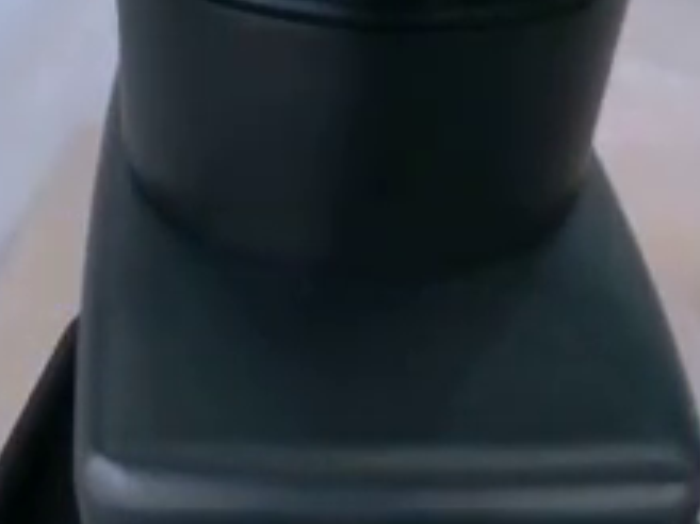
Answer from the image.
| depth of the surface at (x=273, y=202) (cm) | 6.6 |
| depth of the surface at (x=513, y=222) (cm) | 6.9 |
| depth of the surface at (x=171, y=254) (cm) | 6.8 |
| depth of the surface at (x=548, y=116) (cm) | 6.7 |
